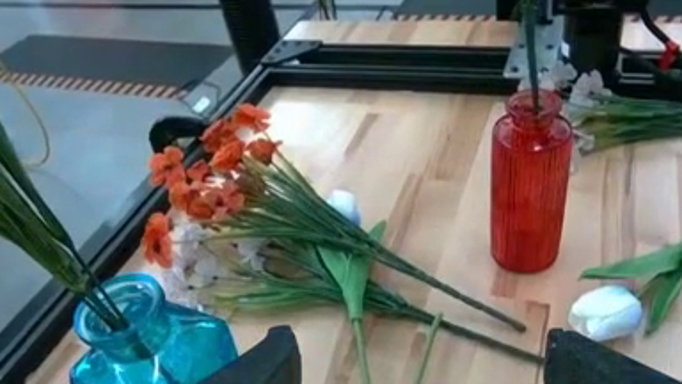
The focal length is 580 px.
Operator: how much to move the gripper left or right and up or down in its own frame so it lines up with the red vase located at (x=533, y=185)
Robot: right: 96 mm / down: 34 mm
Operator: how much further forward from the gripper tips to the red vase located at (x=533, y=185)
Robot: around 279 mm
